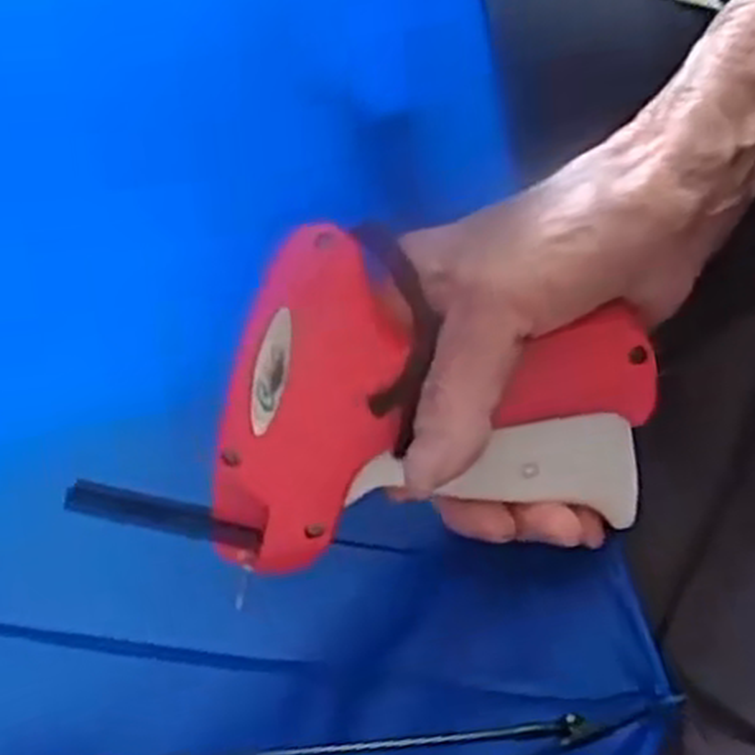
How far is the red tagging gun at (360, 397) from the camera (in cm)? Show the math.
Opposite edges: (66, 504), (653, 348)
Real size ≈ 17.8 cm
Size in pixels = √((653 − 66)² + (504 − 348)²) = 607 px
Focal length ≈ 1040 px
Depth = focal length × real size / size in pixels = 1040 × 17.8 / 607 = 30.5 cm
